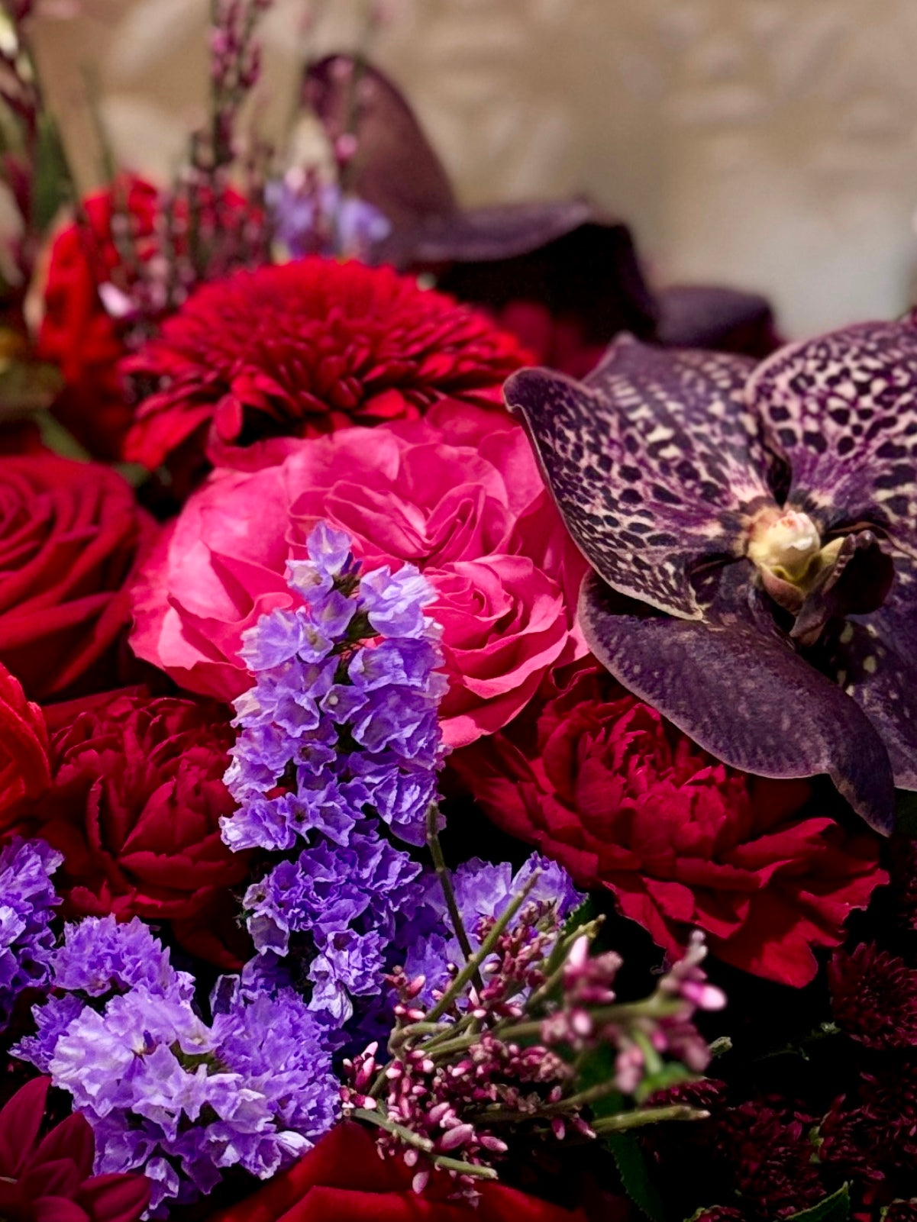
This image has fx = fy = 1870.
Query: longest dimension the red dahlia at pixel [312, 357]
Answer in cm.
Result: 6.9 cm
Query: longest dimension the velvety dark purple petal at pixel [744, 694]
Answer in cm.
Result: 5.6 cm
Query: longest dimension the statice cluster at pixel [337, 768]
Answer in cm.
Result: 6.9 cm
